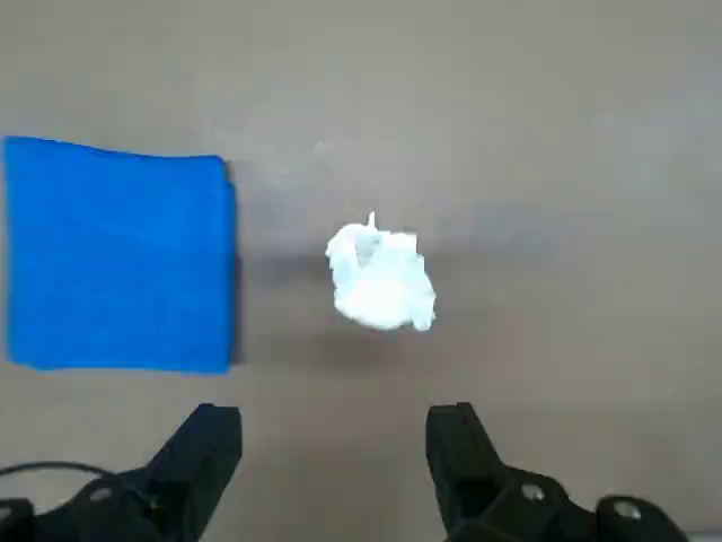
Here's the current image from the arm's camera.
**Question:** How wide is the tissue @ (385, 290), for grasping purposes?
**Answer:** 7.9 cm

**Question:** depth from camera for the tissue @ (385, 290)
**Answer:** 36.6 cm

